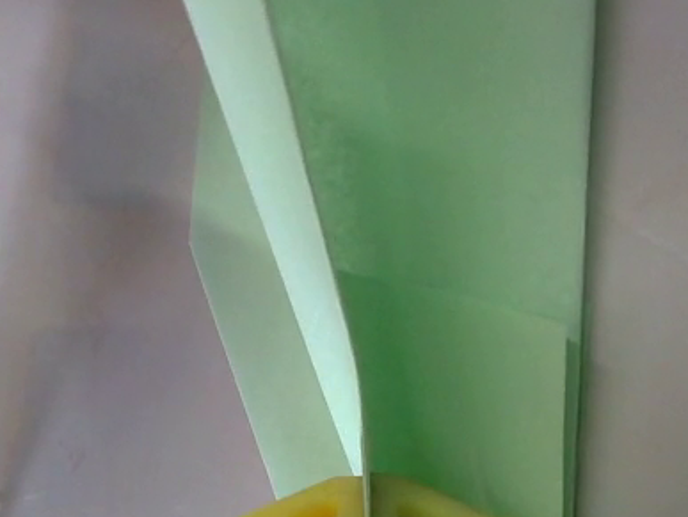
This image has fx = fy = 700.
Q1. Tell me how far into the scene point (x=136, y=459) sits, measured from the camera. In centimeters, please. Round it. Digits only.
A1. 17

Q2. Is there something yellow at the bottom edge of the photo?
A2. Yes, there is.

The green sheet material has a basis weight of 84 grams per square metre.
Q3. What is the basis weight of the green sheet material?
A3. 84 grams per square metre.

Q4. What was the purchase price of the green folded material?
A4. The photo cannot show that.

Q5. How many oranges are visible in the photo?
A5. There are none.

Q6. Looking at this photo, what's the depth of the paper at (x=452, y=157) in centimeters? Round it. Digits only.
A6. 8

